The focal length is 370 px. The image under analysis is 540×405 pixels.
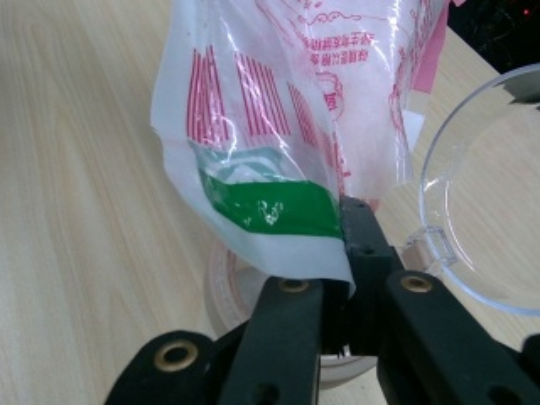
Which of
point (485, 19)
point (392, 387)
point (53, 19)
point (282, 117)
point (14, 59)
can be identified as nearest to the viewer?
point (392, 387)

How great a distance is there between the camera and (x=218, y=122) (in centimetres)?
8.7

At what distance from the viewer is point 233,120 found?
87 mm

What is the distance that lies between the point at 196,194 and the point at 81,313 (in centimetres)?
15.5

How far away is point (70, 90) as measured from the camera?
0.291 m

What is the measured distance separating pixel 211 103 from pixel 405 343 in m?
0.065

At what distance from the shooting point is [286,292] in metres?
0.073

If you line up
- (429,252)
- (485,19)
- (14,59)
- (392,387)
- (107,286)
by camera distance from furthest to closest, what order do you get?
(485,19) > (14,59) > (107,286) > (429,252) > (392,387)

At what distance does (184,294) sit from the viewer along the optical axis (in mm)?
219

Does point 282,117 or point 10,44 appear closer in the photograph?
point 282,117

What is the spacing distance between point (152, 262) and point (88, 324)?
0.150ft

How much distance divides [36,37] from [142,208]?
189mm

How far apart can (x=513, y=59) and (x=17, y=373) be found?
207.8 cm

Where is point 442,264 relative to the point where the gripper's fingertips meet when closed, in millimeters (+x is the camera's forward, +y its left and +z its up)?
(26, -49, -18)

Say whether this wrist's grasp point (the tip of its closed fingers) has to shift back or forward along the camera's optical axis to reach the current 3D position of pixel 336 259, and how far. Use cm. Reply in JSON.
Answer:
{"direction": "back", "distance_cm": 3.0}

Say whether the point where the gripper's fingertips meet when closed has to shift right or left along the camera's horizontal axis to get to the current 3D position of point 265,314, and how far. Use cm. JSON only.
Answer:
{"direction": "left", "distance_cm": 1.9}

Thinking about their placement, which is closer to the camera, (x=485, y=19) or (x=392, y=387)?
(x=392, y=387)

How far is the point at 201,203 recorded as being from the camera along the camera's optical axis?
8.6cm

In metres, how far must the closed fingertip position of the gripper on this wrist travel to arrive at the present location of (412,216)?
0.208

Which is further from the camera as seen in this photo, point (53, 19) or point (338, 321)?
point (53, 19)

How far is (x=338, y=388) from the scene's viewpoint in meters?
0.206

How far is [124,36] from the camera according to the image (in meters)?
0.343

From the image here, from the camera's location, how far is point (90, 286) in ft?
0.694

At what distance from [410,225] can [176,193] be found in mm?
182

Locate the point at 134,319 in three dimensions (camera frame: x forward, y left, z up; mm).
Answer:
(206, 73, -64)

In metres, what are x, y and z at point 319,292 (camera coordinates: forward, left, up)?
(0.072, -0.010, -0.018)

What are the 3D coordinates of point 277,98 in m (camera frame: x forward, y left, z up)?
(0.090, -0.002, 0.025)
